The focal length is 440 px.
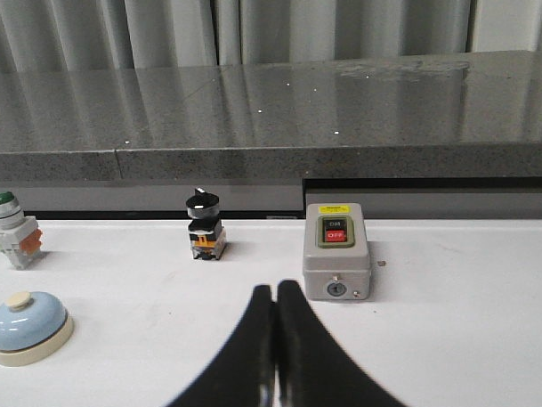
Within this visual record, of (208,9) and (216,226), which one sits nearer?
(216,226)

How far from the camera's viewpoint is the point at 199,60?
109.9cm

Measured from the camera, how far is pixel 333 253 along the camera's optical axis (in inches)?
14.94

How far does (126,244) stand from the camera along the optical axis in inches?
20.28

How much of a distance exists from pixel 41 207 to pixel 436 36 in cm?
93.7

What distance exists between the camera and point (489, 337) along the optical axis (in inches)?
13.75

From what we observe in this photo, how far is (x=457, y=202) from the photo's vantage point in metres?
0.510

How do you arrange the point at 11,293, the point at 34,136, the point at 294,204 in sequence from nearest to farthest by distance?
the point at 11,293 < the point at 294,204 < the point at 34,136

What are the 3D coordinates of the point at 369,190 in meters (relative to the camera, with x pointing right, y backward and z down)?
(0.117, -0.517, -0.016)

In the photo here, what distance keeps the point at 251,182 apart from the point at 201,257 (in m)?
0.113

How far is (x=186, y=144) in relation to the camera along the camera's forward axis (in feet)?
1.733

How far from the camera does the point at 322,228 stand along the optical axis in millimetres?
416

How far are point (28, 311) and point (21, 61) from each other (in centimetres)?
106.4

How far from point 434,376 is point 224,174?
1.016 ft

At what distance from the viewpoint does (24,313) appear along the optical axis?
0.358 metres

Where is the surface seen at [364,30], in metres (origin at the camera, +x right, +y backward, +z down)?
(0.234, -1.098, -0.433)

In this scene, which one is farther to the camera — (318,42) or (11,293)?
(318,42)

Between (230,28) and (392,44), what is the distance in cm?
39.8

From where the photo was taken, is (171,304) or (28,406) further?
(171,304)

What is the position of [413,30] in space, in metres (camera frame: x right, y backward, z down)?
(0.342, -1.053, -0.415)

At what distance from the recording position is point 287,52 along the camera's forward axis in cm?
112.6

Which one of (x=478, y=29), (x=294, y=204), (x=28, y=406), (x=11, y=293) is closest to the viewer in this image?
(x=28, y=406)

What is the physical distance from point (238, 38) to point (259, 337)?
3.551 ft
